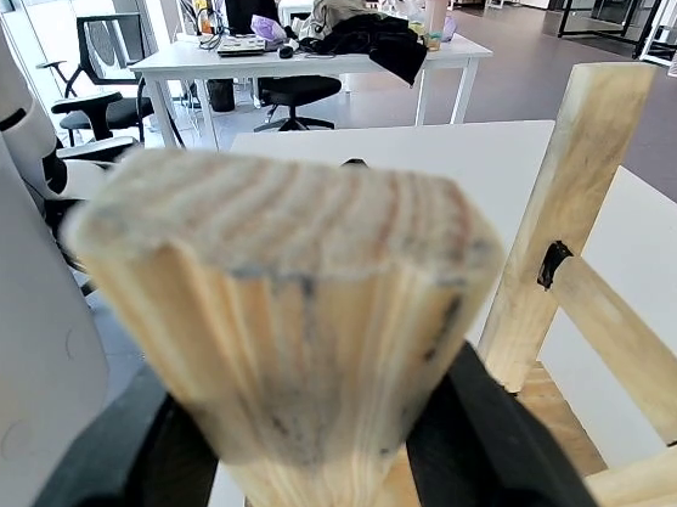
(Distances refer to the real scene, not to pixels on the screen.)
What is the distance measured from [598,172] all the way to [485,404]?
0.490 feet

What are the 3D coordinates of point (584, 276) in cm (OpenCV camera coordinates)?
(11.0, 1.1, 17.0)

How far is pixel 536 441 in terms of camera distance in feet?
0.188

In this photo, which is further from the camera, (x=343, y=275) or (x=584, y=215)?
(x=584, y=215)

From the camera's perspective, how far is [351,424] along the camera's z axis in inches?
2.57

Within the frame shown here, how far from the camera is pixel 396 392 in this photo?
6.2cm

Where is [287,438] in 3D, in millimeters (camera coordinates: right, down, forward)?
(-10, 35, 66)

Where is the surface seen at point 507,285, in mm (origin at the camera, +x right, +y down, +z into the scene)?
(94, 18, 208)

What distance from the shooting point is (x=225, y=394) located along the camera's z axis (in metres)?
0.060

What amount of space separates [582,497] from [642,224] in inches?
22.25

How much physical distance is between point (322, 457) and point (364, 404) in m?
0.019

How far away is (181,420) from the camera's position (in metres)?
0.062

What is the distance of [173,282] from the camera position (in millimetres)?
52

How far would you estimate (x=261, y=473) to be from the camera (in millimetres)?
75

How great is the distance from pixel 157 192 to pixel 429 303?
0.045 metres

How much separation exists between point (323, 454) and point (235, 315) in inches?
1.46

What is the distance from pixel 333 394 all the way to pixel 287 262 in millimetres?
25

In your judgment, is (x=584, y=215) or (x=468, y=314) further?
(x=584, y=215)

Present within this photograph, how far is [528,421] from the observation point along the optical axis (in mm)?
60

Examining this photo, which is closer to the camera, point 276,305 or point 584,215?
point 276,305

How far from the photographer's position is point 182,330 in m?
0.055
